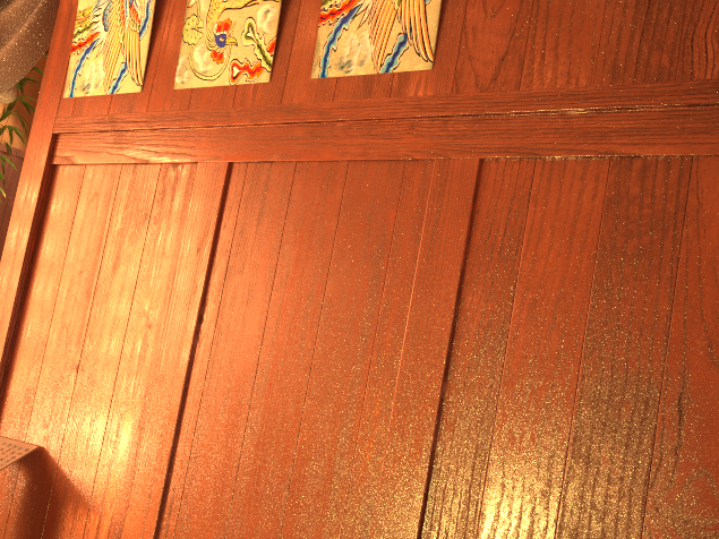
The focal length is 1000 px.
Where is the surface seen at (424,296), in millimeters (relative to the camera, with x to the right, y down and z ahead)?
(144, 59, 2227)

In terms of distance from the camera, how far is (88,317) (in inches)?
117

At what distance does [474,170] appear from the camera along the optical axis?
2.21 metres

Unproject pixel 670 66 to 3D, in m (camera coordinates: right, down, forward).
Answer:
(0.62, -0.40, 1.95)

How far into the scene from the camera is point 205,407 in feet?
8.53

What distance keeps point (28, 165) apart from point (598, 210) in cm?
201

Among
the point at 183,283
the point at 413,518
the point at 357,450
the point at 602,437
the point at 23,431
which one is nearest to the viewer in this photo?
the point at 602,437

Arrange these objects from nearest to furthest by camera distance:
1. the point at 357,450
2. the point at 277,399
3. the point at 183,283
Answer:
the point at 357,450 → the point at 277,399 → the point at 183,283

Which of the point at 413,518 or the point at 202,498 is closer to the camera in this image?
the point at 413,518

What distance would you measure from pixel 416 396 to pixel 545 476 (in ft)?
1.17

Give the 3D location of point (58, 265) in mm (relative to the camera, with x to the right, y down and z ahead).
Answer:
(-907, -11, 3127)

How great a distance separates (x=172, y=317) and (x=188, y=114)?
1.88ft

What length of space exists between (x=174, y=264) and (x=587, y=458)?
1.35 meters

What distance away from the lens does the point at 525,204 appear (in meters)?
2.12

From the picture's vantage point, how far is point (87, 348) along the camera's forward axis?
116 inches

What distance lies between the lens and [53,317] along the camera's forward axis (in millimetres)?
3085

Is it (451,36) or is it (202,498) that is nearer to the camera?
(451,36)

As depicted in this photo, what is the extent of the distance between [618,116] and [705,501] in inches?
30.8

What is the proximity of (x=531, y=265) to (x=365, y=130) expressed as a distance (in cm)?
60

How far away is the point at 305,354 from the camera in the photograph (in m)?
2.43

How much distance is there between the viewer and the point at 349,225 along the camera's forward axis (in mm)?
2426

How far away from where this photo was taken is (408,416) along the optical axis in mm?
2185
